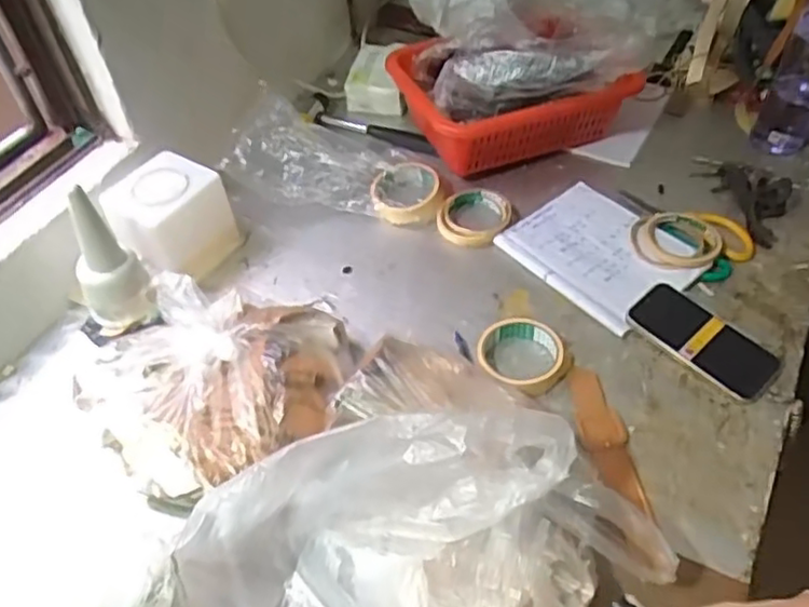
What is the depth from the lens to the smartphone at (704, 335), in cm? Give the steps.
Edges: (638, 300), (769, 386)
Physical span across the view ≈ 17.2 cm
Apparent span = sqrt((769 - 638)^2 + (386 - 300)^2) = 157 px
Focal length ≈ 710 px
Depth = focal length * physical span / apparent span = 710 * 17.2 / 157 = 77.8 cm
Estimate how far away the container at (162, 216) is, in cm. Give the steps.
Edges: (139, 166), (211, 271)
Physical span across the view ≈ 15.8 cm
Apparent span = sqrt((211 - 139)^2 + (271 - 166)^2) = 127 px
Depth = focal length * physical span / apparent span = 710 * 15.8 / 127 = 88.3 cm
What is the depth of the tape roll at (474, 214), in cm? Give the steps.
Edges: (436, 216), (512, 216)
Physical span across the view ≈ 10.0 cm
Apparent span = 512 - 436 = 76 px
Depth = focal length * physical span / apparent span = 710 * 10.0 / 76 = 93.4 cm
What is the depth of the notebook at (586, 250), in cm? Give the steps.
Edges: (494, 239), (703, 269)
Physical span across the view ≈ 26.1 cm
Apparent span = sqrt((703 - 494)^2 + (269 - 239)^2) = 211 px
Depth = focal length * physical span / apparent span = 710 * 26.1 / 211 = 87.8 cm
